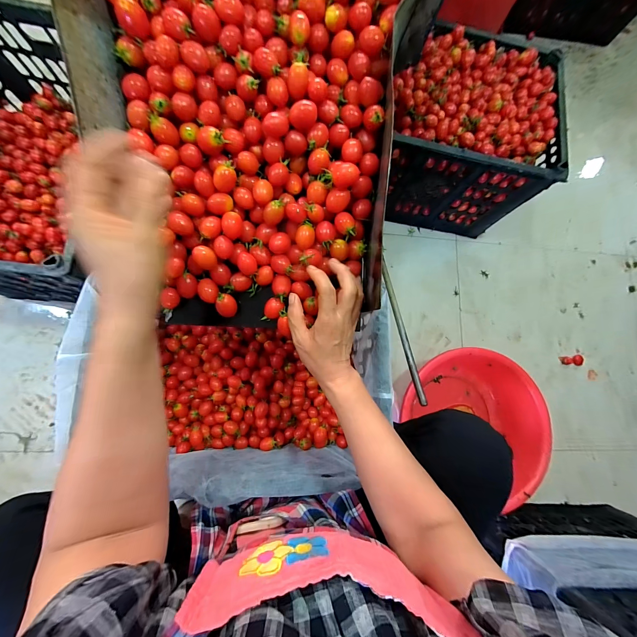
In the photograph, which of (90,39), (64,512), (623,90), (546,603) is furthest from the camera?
(623,90)

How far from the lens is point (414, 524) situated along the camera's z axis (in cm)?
28.0

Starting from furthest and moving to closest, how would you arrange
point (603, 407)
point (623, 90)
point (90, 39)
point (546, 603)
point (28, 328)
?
point (623, 90) > point (603, 407) > point (28, 328) > point (90, 39) > point (546, 603)

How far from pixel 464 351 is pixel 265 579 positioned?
0.60 metres

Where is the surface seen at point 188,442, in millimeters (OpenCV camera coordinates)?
(-246, 234, 523)

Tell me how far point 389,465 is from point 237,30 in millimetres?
483

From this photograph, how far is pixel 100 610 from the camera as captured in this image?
6.33 inches

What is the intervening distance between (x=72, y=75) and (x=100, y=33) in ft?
0.23

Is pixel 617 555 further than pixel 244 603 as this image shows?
Yes

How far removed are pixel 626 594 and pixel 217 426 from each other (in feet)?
2.42

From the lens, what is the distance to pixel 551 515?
27.70 inches

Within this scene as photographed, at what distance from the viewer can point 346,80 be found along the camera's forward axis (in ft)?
1.02

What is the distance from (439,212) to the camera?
743 millimetres

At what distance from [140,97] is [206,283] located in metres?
0.20

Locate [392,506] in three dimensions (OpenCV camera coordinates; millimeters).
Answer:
(77, 197, 290)

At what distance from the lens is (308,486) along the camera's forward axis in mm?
418

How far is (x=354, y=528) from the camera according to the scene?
36.5 cm

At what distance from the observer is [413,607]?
18.9 cm

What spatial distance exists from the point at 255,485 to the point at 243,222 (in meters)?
0.37

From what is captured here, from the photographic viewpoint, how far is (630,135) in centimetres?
89.2

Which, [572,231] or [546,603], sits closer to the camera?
[546,603]

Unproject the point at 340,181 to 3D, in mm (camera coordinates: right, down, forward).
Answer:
(25, -152, 309)

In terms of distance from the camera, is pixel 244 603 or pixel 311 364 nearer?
pixel 244 603
